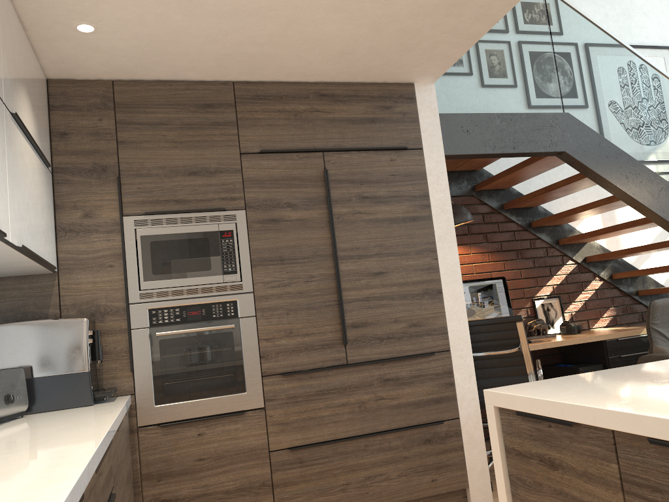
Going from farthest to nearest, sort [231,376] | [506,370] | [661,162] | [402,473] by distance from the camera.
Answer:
[231,376]
[661,162]
[506,370]
[402,473]

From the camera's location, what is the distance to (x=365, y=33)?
107 inches

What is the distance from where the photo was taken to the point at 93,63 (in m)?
2.71

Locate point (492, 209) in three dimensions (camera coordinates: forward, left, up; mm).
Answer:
(4978, -1356, 356)

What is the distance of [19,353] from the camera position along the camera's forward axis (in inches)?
92.7

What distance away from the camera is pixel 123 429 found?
2.36 m

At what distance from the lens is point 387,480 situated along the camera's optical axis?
9.80 ft

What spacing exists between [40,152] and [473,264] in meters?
3.44

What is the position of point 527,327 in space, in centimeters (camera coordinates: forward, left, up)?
(478, -159, -63)

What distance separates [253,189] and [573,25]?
8.64ft

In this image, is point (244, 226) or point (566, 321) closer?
point (244, 226)

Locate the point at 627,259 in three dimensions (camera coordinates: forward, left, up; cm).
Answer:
(529, -268, -8)

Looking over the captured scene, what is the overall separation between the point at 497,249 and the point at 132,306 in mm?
3212

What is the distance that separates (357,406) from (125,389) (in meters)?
1.14

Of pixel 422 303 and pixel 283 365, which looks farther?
pixel 422 303

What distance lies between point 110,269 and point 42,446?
1.38 meters

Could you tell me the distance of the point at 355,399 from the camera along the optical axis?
3.00m

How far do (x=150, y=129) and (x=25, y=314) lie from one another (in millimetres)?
1057

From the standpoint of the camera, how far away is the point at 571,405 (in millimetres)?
1254

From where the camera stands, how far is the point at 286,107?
10.3ft

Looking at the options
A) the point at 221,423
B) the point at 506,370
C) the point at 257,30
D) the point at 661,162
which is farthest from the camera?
the point at 661,162

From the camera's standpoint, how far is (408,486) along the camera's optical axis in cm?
301

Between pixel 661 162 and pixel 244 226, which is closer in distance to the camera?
pixel 244 226
